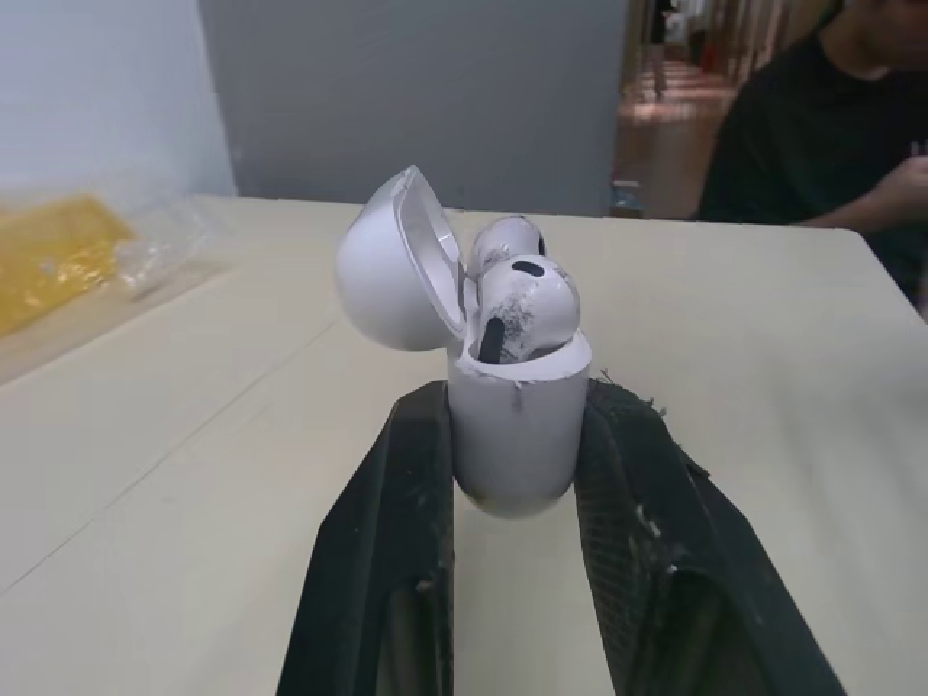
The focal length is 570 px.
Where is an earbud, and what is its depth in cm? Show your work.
Location: (527, 296)
Edges: (529, 255), (529, 360)
Apparent size = 360 - 255 = 105 px
Physical size ~ 1.4 cm
Distance = focal length * physical size / apparent size = 570 * 1.4 / 105 = 7.6 cm
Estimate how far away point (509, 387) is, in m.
0.071
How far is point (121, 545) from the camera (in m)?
0.234
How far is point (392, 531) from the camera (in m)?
0.062
